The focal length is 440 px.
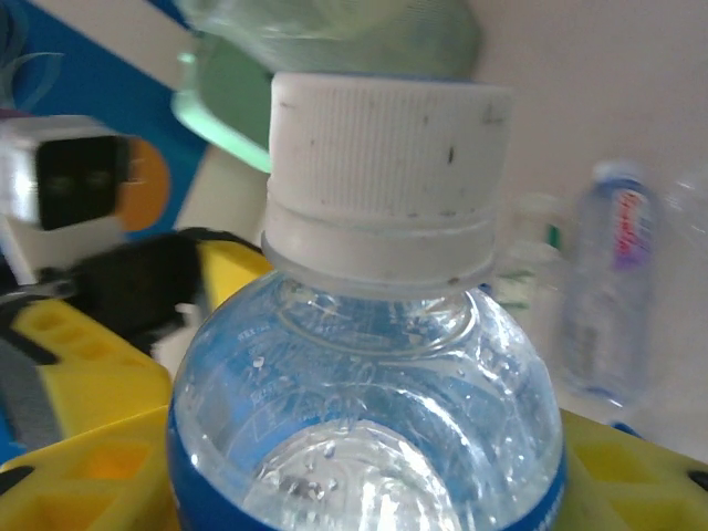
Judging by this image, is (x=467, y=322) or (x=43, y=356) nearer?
(x=467, y=322)

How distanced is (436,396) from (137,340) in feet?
0.673

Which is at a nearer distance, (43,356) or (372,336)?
(372,336)

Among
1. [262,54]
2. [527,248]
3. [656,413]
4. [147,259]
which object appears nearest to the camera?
[147,259]

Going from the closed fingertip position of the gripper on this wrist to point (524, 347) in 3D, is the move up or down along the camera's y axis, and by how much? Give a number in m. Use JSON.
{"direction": "up", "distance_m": 0.020}

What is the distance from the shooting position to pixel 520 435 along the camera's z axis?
60 mm

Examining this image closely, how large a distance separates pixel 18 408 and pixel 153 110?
707 millimetres

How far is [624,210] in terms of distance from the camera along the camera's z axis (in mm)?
307

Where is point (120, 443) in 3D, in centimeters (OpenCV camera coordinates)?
(-3.8, 2.9, 7.1)

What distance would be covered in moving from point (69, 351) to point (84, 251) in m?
0.078

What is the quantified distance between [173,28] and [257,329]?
0.862 m

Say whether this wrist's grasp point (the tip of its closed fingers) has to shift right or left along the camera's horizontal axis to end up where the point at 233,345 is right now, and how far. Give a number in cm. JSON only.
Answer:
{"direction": "left", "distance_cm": 1.9}

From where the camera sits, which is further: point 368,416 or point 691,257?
point 691,257

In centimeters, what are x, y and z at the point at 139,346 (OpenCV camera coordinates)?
(-10.9, 4.2, 22.3)

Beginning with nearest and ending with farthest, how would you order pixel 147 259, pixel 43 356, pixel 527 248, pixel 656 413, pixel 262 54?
pixel 43 356 < pixel 147 259 < pixel 656 413 < pixel 527 248 < pixel 262 54

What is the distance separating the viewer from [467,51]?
53.0cm

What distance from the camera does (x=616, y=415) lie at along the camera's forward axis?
0.308m

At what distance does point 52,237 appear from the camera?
0.199 metres

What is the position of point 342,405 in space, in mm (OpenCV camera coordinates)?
(-1, 20, 61)

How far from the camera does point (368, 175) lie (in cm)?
5.3

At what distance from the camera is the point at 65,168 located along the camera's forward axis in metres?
0.179

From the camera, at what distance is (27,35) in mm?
626

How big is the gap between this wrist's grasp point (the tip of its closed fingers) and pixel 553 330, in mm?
267

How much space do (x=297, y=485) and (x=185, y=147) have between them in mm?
818

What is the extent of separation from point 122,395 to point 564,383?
284 millimetres

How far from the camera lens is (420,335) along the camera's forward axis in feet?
0.214

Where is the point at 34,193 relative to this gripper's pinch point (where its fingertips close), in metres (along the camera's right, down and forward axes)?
(-0.128, -0.063, 0.079)
